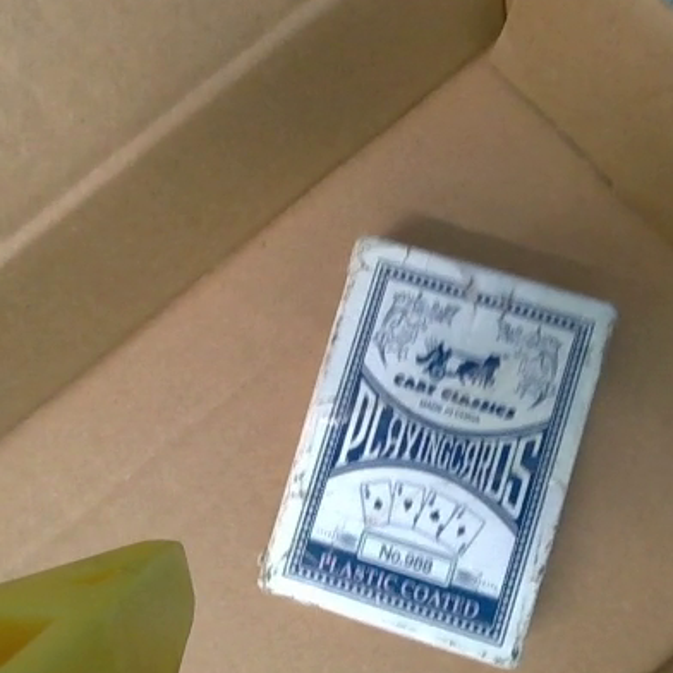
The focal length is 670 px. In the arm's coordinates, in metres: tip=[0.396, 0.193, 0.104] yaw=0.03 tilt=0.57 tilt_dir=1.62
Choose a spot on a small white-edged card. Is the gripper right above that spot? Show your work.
Small white-edged card: pixel (423, 502)
Spot straight below the gripper: (440, 500)
Error right in the image ≈ -0.004 m
Error up in the image ≈ 0.000 m
Image right, in the arm's axes = (cos(yaw), sin(yaw)) = (cos(0.03), sin(0.03)) = (1.000, 0.030)
Image up, in the arm's axes = (-sin(yaw), cos(yaw)) = (-0.030, 1.000)
Move = error right × image right + error up × image up = -0.004 × (1.000, 0.030) + 0.000 × (-0.030, 1.000) = (-0.004, 0.000) m
New position = tip + move = (0.396, 0.193) + (-0.004, 0.000) = (0.392, 0.193) m
Distance to move = √((-0.004)² + 0.000²) = 0.004 m
Lined up (within 0.02 m)? 0.004 < 0.02, so yes
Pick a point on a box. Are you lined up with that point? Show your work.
Box: pixel (100, 390)
Spot straight below the gripper: (440, 500)
Error right in the image ≈ -0.095 m
Error up in the image ≈ 0.027 m
Image right, in the arm's axes = (cos(yaw), sin(yaw)) = (cos(0.03), sin(0.03)) = (1.000, 0.030)
Image up, in the arm's axes = (-sin(yaw), cos(yaw)) = (-0.030, 1.000)
Move = error right × image right + error up × image up = -0.095 × (1.000, 0.030) + 0.027 × (-0.030, 1.000) = (-0.096, 0.024) m
New position = tip + move = (0.396, 0.193) + (-0.096, 0.024) = (0.300, 0.217) m
Distance to move = √((-0.096)² + 0.024²) = 0.099 m
Lined up (within 0.02 m)? 0.099 ≥ 0.02, so no
